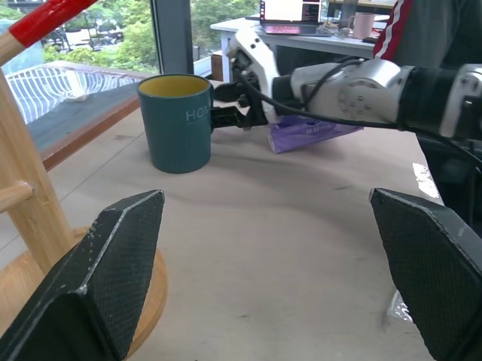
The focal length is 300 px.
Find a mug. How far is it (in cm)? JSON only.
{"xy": [177, 120], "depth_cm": 30.5}
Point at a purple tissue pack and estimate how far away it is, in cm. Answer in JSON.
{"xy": [309, 131], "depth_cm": 37.1}
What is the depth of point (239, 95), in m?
0.360
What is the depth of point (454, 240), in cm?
6.4
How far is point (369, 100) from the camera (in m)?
0.279
